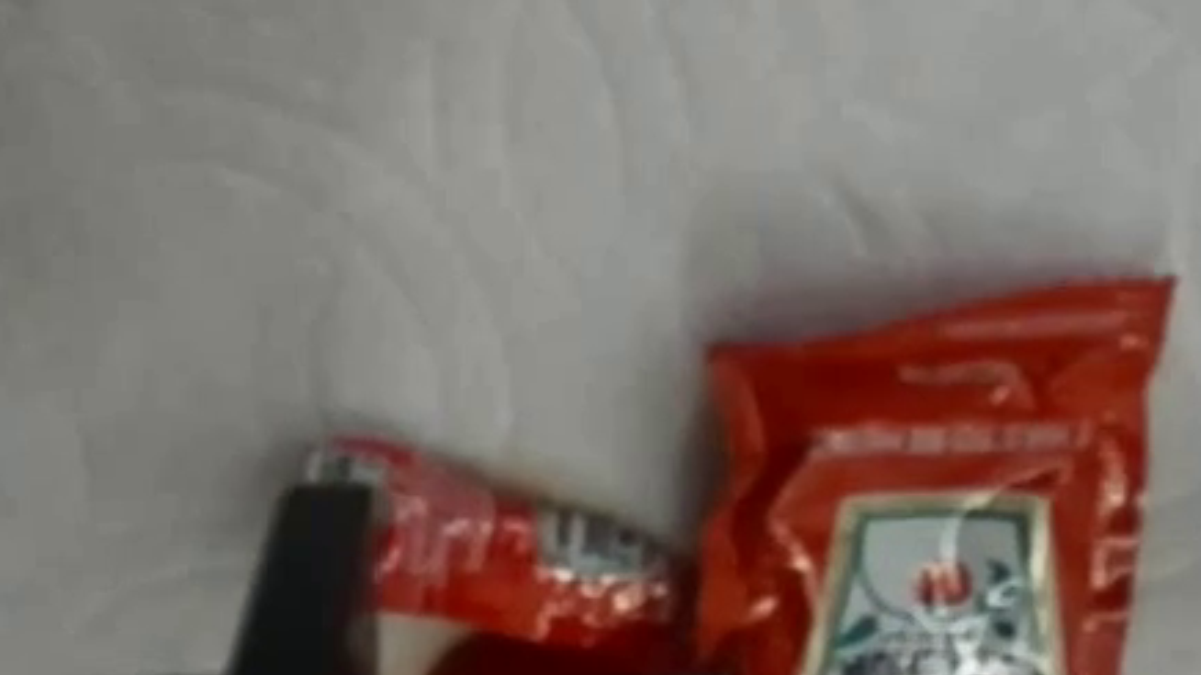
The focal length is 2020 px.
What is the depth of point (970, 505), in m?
0.17
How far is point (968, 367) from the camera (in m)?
0.17
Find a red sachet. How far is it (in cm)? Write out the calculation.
Pixel: (932, 497)
Edges: (700, 622), (1121, 644)
Apparent span = √((1121 − 700)² + (644 − 622)²) = 422 px
Real span ≈ 3.6 cm
Distance from the camera = focal length × real span ÷ apparent span = 2020 × 3.6 ÷ 422 = 17.2 cm
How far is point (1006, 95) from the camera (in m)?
0.16
